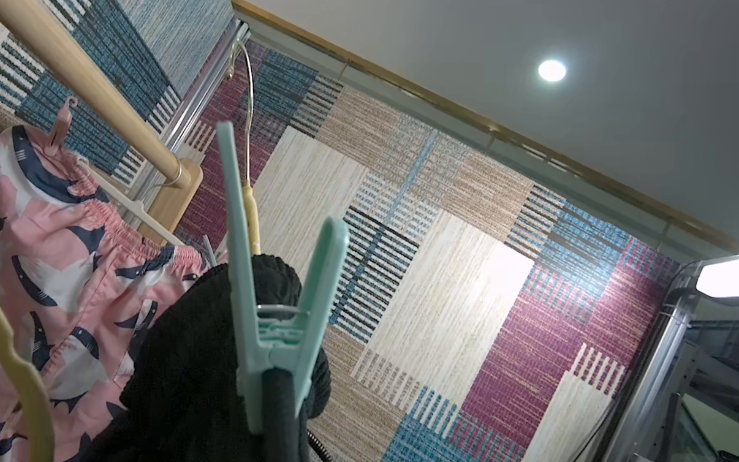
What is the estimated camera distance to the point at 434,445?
0.771 meters

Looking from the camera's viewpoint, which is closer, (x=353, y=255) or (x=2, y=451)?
(x=2, y=451)

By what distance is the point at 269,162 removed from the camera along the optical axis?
0.834m

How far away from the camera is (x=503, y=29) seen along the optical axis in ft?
6.062

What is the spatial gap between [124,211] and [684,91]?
198.9 centimetres

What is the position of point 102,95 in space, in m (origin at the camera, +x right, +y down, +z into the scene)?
(-0.235, -0.112, 0.327)

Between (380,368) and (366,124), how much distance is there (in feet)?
1.487

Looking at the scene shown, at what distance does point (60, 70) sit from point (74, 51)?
0.055ft

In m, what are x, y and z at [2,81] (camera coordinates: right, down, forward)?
(-0.476, -0.184, 0.457)

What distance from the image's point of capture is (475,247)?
84.4cm

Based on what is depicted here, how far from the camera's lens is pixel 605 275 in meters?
0.864

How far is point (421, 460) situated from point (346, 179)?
510 millimetres

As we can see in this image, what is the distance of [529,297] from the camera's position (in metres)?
0.840

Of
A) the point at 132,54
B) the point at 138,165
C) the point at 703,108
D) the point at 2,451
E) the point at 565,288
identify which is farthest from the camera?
the point at 703,108

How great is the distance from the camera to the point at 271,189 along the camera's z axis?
0.823 metres

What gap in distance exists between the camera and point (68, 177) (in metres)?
0.434

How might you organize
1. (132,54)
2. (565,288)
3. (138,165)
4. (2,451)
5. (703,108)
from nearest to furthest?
(2,451) < (132,54) < (138,165) < (565,288) < (703,108)

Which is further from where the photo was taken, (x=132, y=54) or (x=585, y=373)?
(x=585, y=373)

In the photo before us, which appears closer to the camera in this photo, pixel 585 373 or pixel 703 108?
pixel 585 373

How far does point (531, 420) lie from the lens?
0.801 metres

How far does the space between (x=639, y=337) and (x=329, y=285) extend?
91.1 centimetres

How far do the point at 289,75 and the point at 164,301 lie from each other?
1.811 ft

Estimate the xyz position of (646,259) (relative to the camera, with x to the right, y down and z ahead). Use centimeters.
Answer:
(49.5, 5.1, 87.8)
